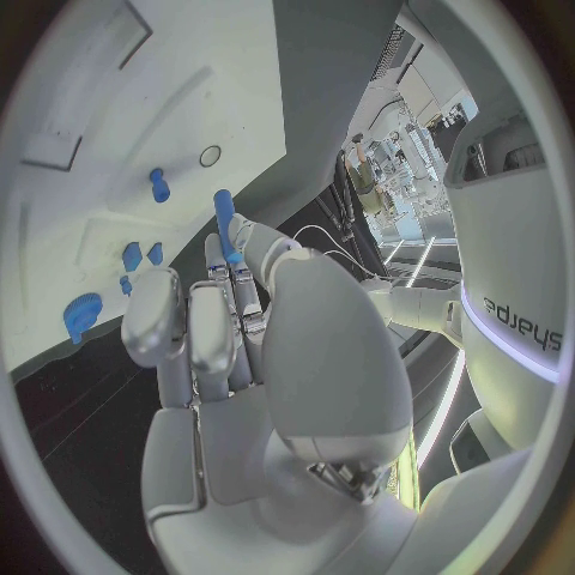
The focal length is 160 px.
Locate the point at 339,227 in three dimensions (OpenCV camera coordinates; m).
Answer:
(0.251, -0.208, 0.665)

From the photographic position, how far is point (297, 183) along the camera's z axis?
367mm

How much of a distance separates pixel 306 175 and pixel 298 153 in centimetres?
11.9

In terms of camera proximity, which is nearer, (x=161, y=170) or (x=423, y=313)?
(x=161, y=170)

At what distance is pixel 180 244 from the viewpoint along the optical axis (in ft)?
0.75

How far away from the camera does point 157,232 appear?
0.512 ft

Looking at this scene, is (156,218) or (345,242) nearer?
(156,218)

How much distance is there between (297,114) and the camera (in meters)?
0.15

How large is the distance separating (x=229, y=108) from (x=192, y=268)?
338mm

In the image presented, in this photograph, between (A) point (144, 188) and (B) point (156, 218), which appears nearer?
(A) point (144, 188)

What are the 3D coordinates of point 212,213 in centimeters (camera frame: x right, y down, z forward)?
(-10.8, -9.0, 22.9)

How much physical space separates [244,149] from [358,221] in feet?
4.85

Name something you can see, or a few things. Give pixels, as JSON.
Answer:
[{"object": "blue peg", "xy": [225, 216]}]

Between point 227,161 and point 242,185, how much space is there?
0.07 meters

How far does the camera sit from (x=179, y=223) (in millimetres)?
179

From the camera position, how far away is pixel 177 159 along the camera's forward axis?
102mm

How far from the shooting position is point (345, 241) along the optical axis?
66.3 centimetres

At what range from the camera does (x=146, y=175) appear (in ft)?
0.29
